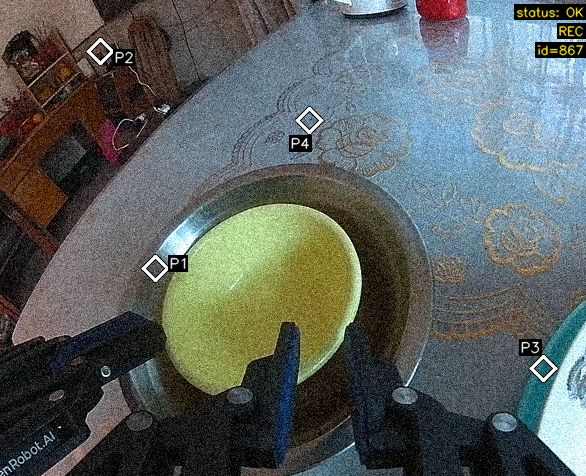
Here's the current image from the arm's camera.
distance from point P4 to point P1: 22.2 cm
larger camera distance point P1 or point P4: point P4
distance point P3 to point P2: 269.6 cm
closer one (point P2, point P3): point P3
